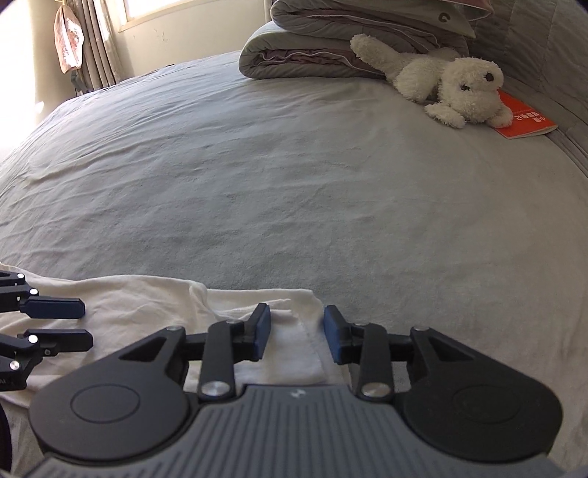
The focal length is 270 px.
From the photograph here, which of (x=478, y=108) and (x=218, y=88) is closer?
(x=478, y=108)

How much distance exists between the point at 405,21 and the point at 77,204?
2.430 feet

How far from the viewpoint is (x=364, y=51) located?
430 mm

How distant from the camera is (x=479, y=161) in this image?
280 millimetres

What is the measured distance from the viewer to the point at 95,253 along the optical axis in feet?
0.74

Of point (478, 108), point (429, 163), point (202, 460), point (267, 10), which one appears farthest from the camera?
point (267, 10)

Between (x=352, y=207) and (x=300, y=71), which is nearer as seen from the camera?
(x=352, y=207)

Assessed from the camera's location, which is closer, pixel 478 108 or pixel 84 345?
pixel 84 345

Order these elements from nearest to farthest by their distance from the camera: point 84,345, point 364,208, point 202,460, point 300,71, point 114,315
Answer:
point 202,460 → point 84,345 → point 114,315 → point 364,208 → point 300,71

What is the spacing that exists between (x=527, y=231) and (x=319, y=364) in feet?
0.79

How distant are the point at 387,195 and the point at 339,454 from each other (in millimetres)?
244

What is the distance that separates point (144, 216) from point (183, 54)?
239.9 cm

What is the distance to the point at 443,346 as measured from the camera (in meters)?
0.07

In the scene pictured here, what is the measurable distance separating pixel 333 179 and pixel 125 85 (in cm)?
133.9

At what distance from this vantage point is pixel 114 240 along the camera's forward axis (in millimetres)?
235

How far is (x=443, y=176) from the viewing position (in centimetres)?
26.4

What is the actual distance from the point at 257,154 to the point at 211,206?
100 mm

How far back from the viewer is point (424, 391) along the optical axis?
0.05m

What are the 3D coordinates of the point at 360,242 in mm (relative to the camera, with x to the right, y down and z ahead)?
(52, -2, 214)

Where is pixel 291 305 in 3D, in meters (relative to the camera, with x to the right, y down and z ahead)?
(-0.003, 0.035, 0.156)

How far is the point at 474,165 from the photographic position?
27.5 cm

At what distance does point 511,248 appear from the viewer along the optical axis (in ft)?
0.63

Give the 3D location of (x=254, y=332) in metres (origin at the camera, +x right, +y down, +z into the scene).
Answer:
(-0.015, 0.033, 0.099)
